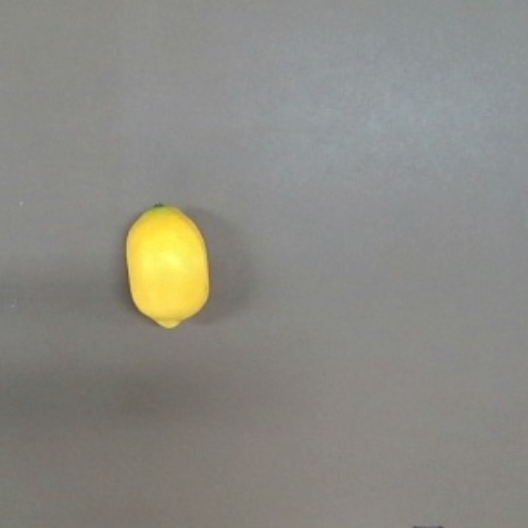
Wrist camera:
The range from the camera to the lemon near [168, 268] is 0.50 m.
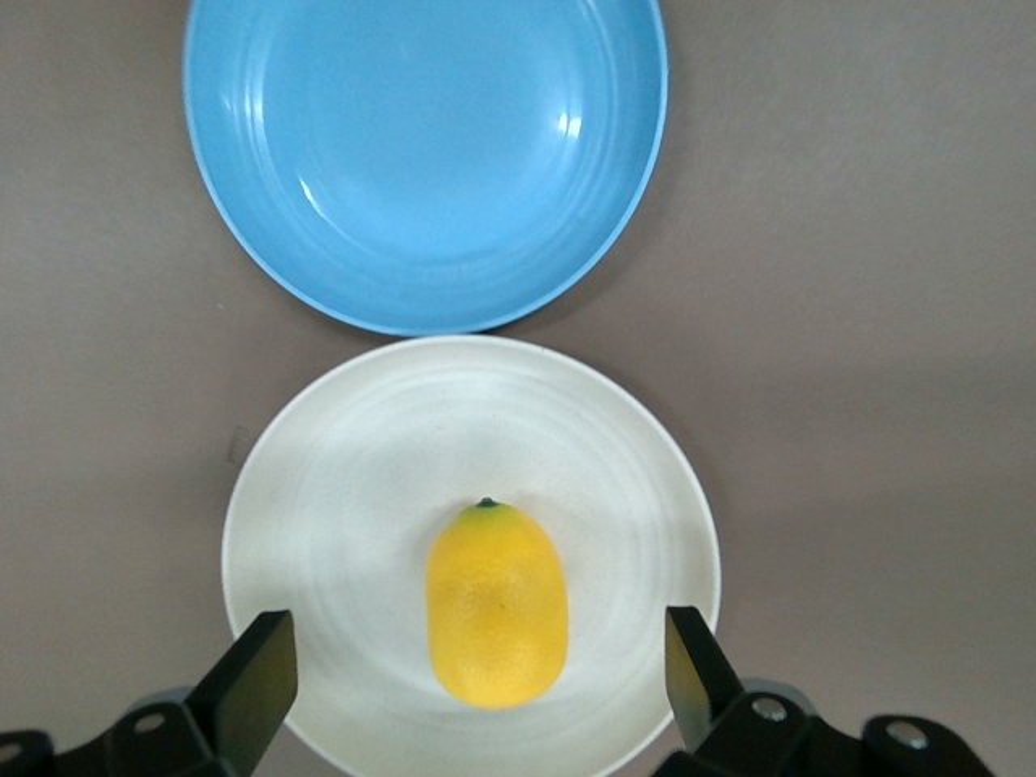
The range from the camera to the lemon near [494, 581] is 0.25 m.
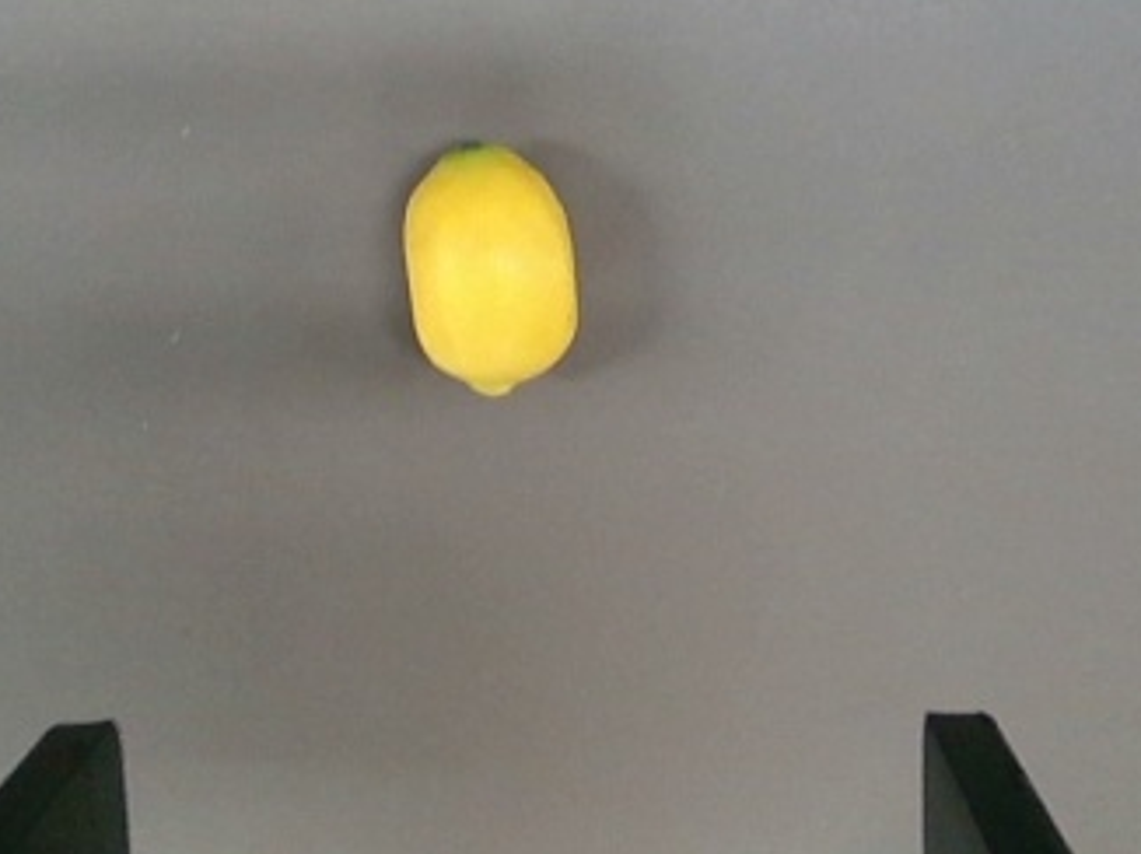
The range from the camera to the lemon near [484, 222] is 0.47 m.
